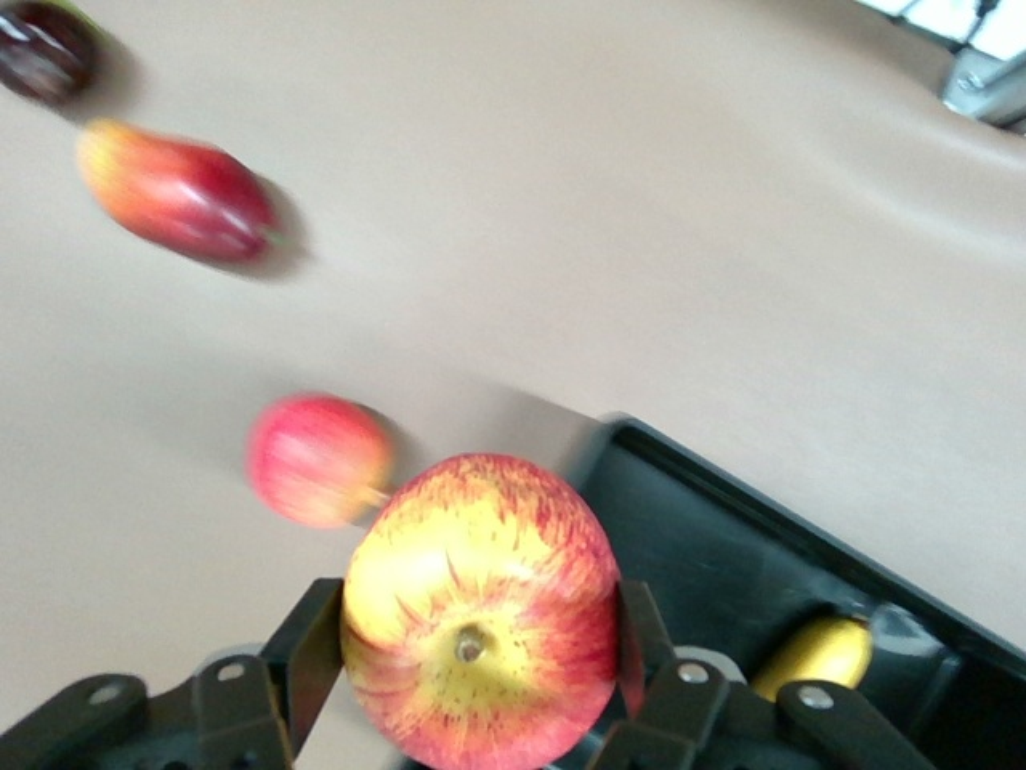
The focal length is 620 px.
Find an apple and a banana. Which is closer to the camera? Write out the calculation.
Apple: at (478, 592), depth ≈ 13.7 cm
Banana: at (831, 648), depth ≈ 38.6 cm
Comparison: 13.7 < 38.6
Closer: apple
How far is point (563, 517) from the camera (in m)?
0.15
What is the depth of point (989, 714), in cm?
39.2
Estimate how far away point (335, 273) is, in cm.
40.8
